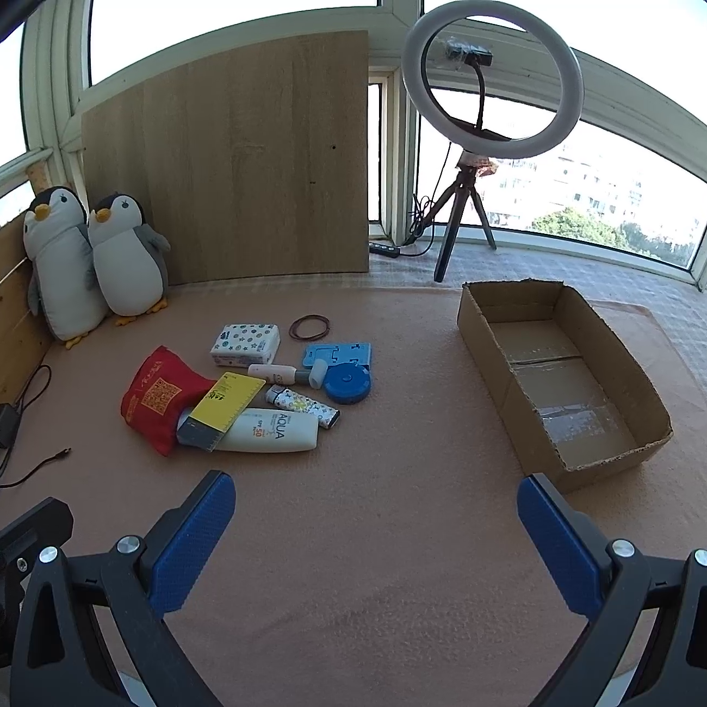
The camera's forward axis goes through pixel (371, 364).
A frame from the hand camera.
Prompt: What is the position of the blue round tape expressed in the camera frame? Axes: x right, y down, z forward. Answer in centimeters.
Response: -2.8, 0.7, 34.8

